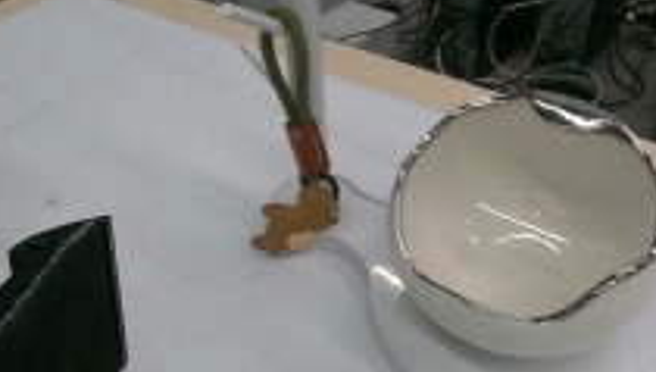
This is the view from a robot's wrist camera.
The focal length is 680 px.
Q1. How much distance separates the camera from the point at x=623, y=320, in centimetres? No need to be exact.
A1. About 30 cm from the camera.

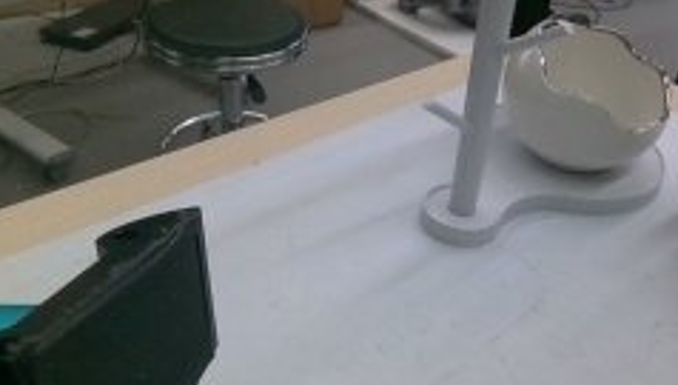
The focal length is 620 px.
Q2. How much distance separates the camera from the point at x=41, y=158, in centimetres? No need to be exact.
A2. About 154 cm from the camera.

